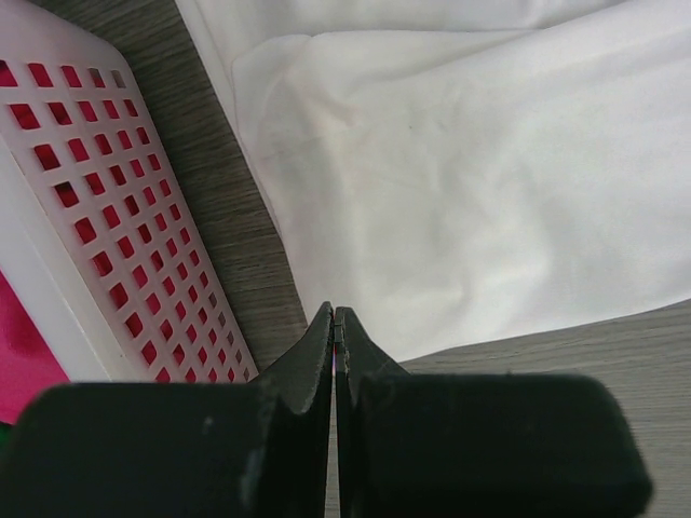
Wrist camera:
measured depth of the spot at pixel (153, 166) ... 6 inches
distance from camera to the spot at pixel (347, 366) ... 4 inches
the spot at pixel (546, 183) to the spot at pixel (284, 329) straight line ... 5 inches
